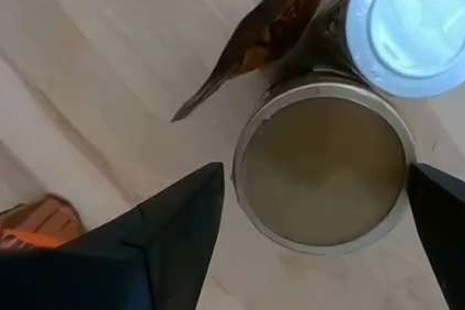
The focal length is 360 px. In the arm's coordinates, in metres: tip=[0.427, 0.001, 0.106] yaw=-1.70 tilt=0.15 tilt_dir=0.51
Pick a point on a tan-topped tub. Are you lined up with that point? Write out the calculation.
Tan-topped tub: pixel (324, 172)
Spot straight below the gripper: (317, 173)
Gap right in the picture: about 0.002 m
Gap up in the picture: about 0.000 m
Picture right, in the arm's axes = (cos(yaw), sin(yaw)) = (cos(-1.70), sin(-1.70)) = (-0.129, -0.992)
Picture up, in the arm's axes = (-sin(yaw), cos(yaw)) = (0.992, -0.129)
Move = gap right * picture right + gap up * picture up = 0.002 * (-0.129, -0.992) + 0.000 * (0.992, -0.129) = (0.000, -0.002) m
Target = tip + move = (0.427, 0.001) + (0.000, -0.002) = (0.427, -0.001) m
Length of the move = sqrt(0.000^2 + (-0.002)^2) = 0.002 m
Lined up (within 0.02 m)? 0.002 < 0.02, so yes
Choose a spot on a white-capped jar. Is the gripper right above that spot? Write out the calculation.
White-capped jar: pixel (424, 17)
Spot straight below the gripper: (317, 173)
Gap right in the picture: about 0.029 m
Gap up in the picture: about 0.047 m
Picture right, in the arm's axes = (cos(yaw), sin(yaw)) = (cos(-1.70), sin(-1.70)) = (-0.129, -0.992)
Picture up, in the arm's axes = (-sin(yaw), cos(yaw)) = (0.992, -0.129)
Move = gap right * picture right + gap up * picture up = 0.029 * (-0.129, -0.992) + 0.047 * (0.992, -0.129) = (0.043, -0.035) m
Target = tip + move = (0.427, 0.001) + (0.043, -0.035) = (0.470, -0.034) m
Length of the move = sqrt(0.043^2 + (-0.035)^2) = 0.055 m
Lined up (within 0.02 m)? 0.055 >= 0.02, so no
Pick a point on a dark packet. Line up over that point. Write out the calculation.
Dark packet: pixel (271, 20)
Spot straight below the gripper: (317, 173)
Gap right in the picture: about -0.013 m
Gap up in the picture: about 0.046 m
Picture right, in the arm's axes = (cos(yaw), sin(yaw)) = (cos(-1.70), sin(-1.70)) = (-0.129, -0.992)
Picture up, in the arm's axes = (-sin(yaw), cos(yaw)) = (0.992, -0.129)
Move = gap right * picture right + gap up * picture up = -0.013 * (-0.129, -0.992) + 0.046 * (0.992, -0.129) = (0.047, 0.007) m
Target = tip + move = (0.427, 0.001) + (0.047, 0.007) = (0.474, 0.008) m
Length of the move = sqrt(0.047^2 + 0.007^2) = 0.048 m
Lined up before moving (within 0.02 m)? 0.048 >= 0.02, so no
